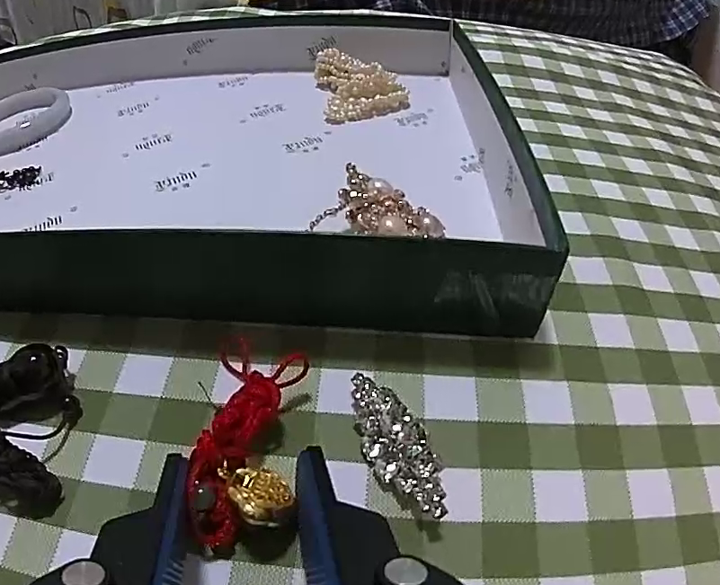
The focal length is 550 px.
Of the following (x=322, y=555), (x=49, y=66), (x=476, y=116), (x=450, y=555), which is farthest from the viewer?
(x=49, y=66)

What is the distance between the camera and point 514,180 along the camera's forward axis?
0.626ft

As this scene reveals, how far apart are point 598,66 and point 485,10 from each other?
1.459 feet

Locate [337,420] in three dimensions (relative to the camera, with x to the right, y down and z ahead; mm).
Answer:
(-5, 33, 141)

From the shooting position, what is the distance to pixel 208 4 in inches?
18.69

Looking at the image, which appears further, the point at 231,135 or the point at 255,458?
the point at 231,135

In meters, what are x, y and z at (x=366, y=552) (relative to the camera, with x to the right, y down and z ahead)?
(0.002, 0.042, 0.083)

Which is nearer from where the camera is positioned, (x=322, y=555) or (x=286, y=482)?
(x=322, y=555)

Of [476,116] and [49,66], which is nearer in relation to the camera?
[476,116]

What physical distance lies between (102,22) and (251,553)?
799mm

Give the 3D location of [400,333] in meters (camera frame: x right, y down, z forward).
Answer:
(0.012, 0.012, 0.164)

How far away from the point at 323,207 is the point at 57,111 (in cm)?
17.8

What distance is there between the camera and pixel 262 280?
0.150 m

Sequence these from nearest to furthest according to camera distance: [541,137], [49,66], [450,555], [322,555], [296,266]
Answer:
1. [322,555]
2. [450,555]
3. [296,266]
4. [541,137]
5. [49,66]

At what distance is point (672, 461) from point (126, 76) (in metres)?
0.344

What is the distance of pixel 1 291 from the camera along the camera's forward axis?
0.155 m

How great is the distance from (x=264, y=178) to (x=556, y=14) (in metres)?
0.830

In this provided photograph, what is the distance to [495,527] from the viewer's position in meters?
0.121

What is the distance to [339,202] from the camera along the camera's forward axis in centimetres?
20.9

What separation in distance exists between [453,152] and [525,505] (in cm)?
16.3

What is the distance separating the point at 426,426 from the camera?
0.141m

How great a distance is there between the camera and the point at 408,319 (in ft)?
0.525

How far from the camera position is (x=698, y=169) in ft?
0.864
